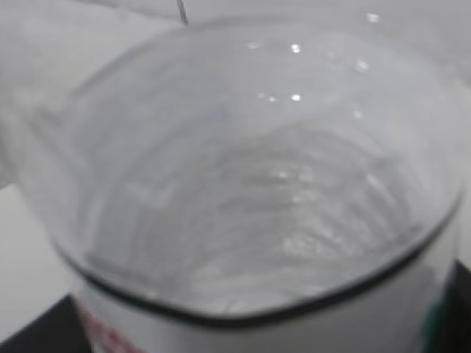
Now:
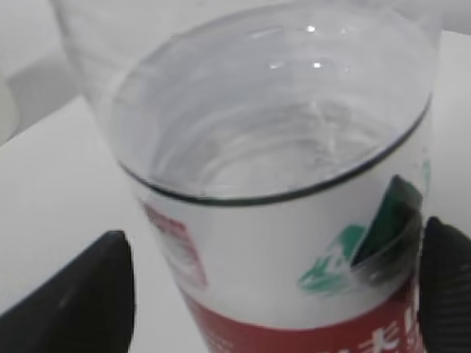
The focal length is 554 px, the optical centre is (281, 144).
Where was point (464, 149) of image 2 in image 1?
out of view
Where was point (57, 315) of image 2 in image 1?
on the gripper
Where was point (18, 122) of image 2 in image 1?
[0, 178]
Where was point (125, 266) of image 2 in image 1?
on the gripper
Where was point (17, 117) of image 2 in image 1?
out of view
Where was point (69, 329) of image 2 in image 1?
on the gripper
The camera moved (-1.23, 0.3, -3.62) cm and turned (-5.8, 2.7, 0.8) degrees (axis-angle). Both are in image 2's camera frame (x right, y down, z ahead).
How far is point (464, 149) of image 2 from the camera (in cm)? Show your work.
Same point in image 1: out of view, so can't triangulate
Depth by eye ≈ 27.5 cm
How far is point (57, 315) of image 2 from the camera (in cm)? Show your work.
Same point in image 1: it moves with the camera, so can't triangulate
Depth by eye ≈ 8.3 cm
